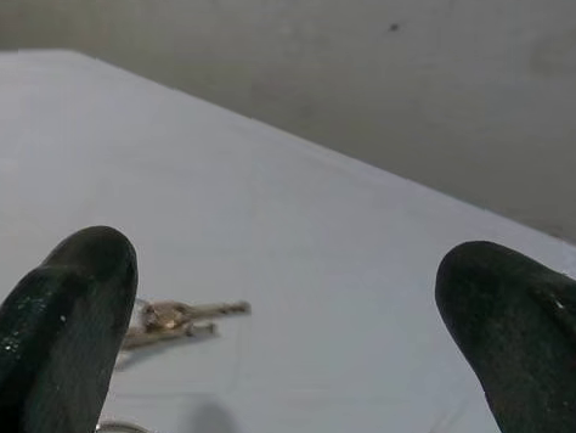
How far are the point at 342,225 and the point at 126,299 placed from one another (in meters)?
0.291

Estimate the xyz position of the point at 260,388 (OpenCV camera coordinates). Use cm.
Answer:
(-1.2, 7.6, 21.9)

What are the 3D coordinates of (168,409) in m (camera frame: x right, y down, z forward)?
(-0.049, 0.079, 0.201)

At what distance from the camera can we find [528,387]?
78 mm

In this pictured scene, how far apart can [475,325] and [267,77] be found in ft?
2.471

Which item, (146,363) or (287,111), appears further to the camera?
(287,111)

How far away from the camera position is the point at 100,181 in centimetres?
37.4

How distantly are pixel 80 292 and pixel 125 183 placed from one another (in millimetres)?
326

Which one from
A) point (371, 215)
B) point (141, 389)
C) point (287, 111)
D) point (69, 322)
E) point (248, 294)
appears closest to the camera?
point (69, 322)

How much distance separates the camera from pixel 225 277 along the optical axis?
287mm

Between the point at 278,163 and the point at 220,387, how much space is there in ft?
0.924

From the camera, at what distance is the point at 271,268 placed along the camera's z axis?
306 millimetres

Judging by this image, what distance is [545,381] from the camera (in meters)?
0.074

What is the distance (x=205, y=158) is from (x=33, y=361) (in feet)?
1.311

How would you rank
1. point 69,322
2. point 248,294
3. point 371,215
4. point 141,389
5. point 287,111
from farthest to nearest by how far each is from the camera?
point 287,111 > point 371,215 > point 248,294 > point 141,389 > point 69,322

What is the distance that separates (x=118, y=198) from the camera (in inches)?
13.97

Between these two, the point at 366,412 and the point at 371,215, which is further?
the point at 371,215

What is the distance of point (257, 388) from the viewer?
0.219m

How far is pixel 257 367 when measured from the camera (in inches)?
9.04

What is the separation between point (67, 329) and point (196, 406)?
0.506 ft

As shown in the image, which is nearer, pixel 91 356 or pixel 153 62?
pixel 91 356

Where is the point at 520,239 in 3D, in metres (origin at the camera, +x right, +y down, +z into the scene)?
(0.182, 0.018, 0.400)

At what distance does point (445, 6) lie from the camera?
544mm
